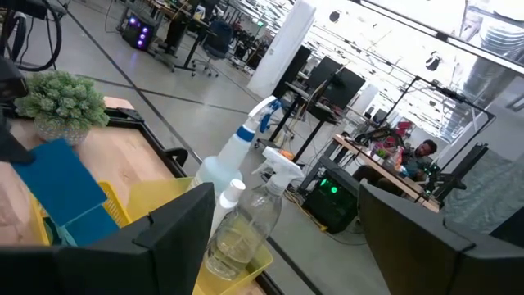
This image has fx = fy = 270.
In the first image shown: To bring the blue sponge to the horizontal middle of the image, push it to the right.
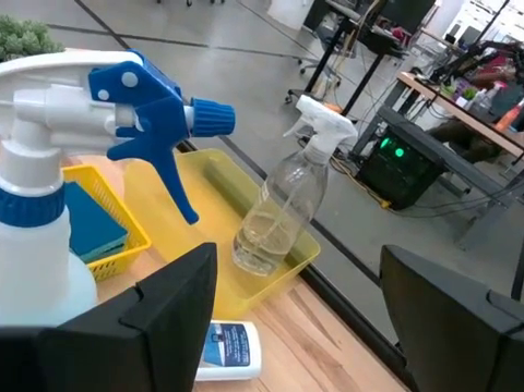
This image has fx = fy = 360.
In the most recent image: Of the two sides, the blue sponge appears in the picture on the left.
